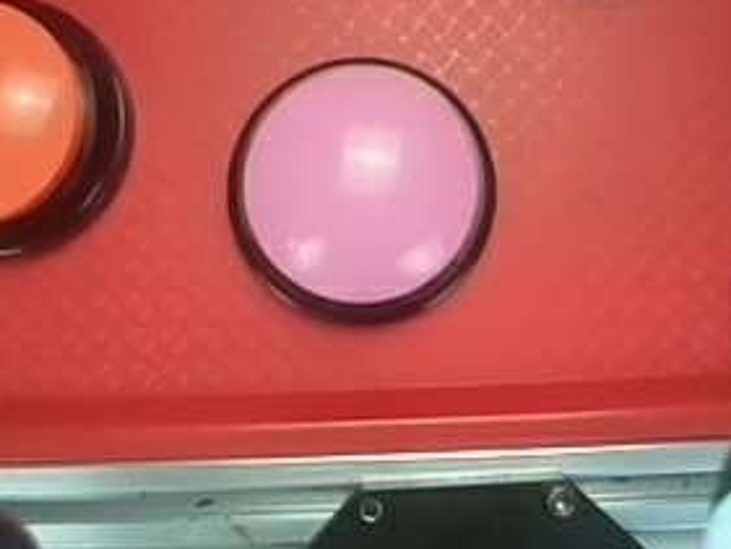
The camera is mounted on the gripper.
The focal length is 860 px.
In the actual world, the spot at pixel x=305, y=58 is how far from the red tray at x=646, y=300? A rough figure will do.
Roughly 14 cm.
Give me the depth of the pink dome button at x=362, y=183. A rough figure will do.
Roughly 26 cm.
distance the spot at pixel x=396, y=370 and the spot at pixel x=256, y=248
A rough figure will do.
Roughly 6 cm.
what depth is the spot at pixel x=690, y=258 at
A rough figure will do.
Roughly 29 cm.
